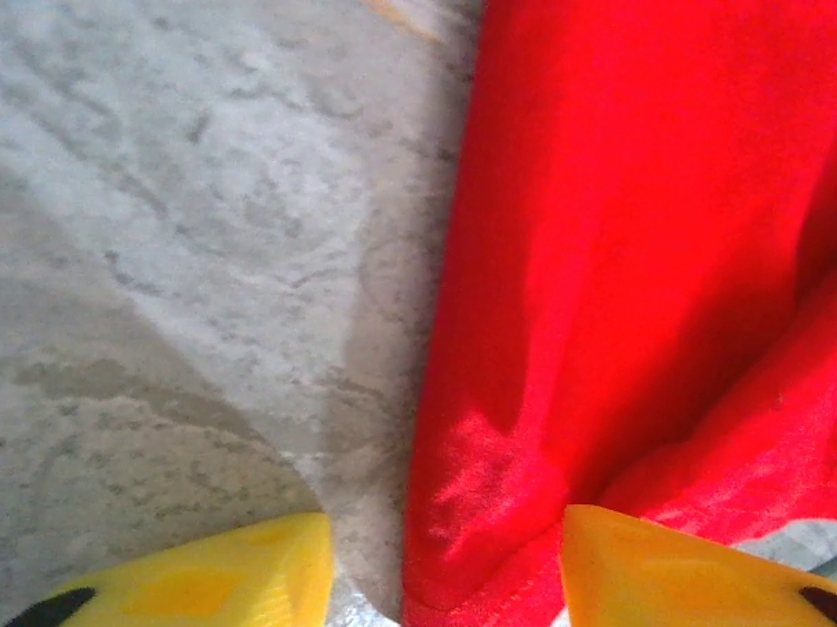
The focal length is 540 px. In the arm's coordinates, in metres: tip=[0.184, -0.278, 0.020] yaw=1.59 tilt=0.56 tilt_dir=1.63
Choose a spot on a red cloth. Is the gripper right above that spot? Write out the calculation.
Red cloth: at (651, 352)
Going straight down, the gripper lands at: (443, 534)
Offset right in the image ≈ 0.050 m
Offset up in the image ≈ 0.021 m
Image right, in the arm's axes = (cos(yaw), sin(yaw)) = (cos(1.59), sin(1.59)) = (-0.019, 1.000)
Image up, in the arm's axes = (-sin(yaw), cos(yaw)) = (-1.000, -0.019)
Move = offset right * image right + offset up * image up = 0.050 * (-0.019, 1.000) + 0.021 * (-1.000, -0.019) = (-0.022, 0.050) m
Goal = tip + move = (0.184, -0.278) + (-0.022, 0.050) = (0.162, -0.228) m
Distance to move = sqrt((-0.022)^2 + 0.050^2) = 0.055 m
Lined up (within 0.02 m)? 0.055 >= 0.02, so no
